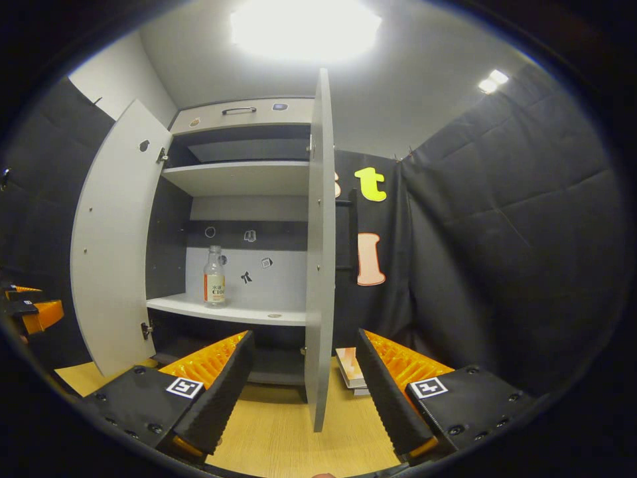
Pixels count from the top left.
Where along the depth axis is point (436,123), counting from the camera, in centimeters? About 106.4 cm.
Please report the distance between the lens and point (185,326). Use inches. About 26.8 in.
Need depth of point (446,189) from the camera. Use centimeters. About 91.1 cm.
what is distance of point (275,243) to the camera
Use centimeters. About 80.6 cm.
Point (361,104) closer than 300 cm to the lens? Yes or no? Yes.
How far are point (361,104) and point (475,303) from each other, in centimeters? About 148.6 cm.
